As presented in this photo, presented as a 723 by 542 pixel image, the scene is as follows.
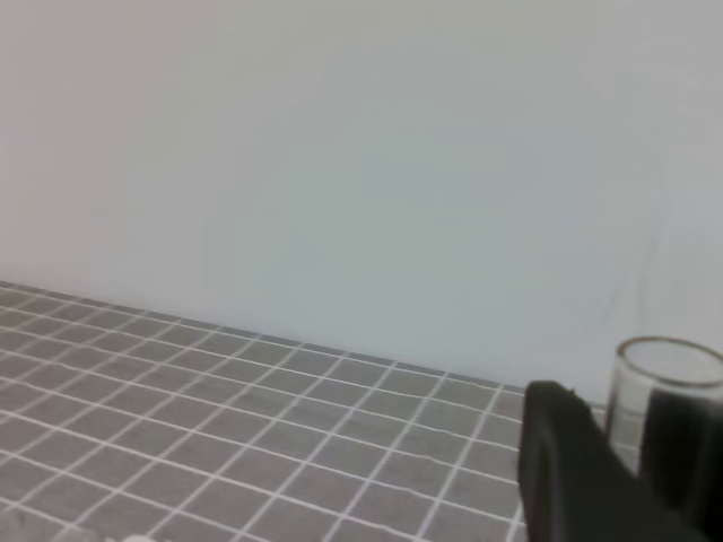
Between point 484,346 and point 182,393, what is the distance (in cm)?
25.7

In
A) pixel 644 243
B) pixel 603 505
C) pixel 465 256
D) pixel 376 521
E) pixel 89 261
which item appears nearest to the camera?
pixel 603 505

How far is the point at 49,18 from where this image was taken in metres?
0.671

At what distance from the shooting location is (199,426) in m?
0.523

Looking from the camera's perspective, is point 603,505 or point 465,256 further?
point 465,256

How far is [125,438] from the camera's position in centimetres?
50.6

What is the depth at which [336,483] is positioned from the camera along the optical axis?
0.453 m

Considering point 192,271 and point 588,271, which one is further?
point 192,271

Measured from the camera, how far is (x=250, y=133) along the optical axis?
615 millimetres

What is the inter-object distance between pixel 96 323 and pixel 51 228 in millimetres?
133

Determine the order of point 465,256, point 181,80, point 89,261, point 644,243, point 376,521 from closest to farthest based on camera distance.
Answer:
point 376,521 < point 644,243 < point 465,256 < point 181,80 < point 89,261

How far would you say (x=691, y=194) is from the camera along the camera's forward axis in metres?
0.477

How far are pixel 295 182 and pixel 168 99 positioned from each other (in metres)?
0.147

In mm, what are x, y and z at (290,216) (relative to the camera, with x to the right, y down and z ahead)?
(-53, -68, 627)

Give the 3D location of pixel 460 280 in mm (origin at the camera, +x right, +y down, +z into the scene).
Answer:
(93, -8, 575)

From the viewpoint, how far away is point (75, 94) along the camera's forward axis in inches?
27.08

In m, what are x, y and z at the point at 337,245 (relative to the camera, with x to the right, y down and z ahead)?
(-0.011, -0.040, 0.616)

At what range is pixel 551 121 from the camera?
1.639ft

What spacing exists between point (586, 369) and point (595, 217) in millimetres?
125

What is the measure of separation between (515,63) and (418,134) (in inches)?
3.56

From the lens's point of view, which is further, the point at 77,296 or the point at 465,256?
the point at 77,296

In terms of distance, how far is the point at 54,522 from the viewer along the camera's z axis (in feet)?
1.365
